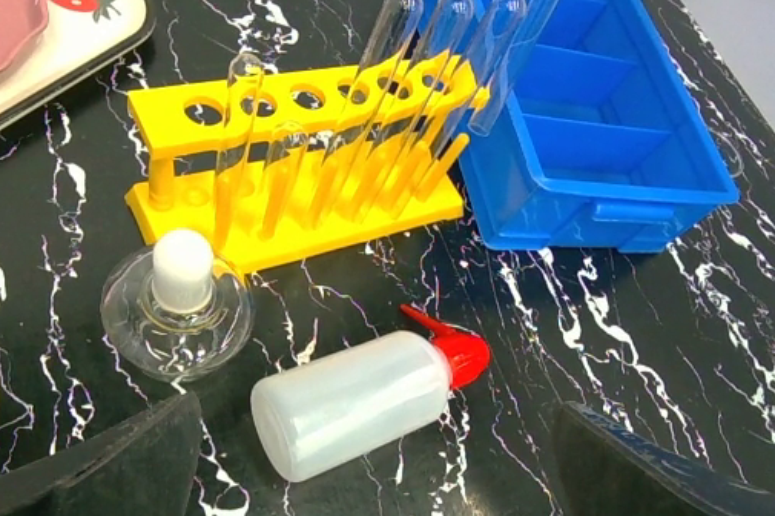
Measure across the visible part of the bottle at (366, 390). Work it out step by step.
Physical size ≈ 14.5 cm
Edges: (262, 445), (473, 335)
Size in pixels = √((473 - 262)² + (445 - 335)²) = 238 px
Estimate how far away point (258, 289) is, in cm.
39.1
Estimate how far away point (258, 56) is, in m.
0.48
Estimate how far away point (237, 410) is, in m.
0.35
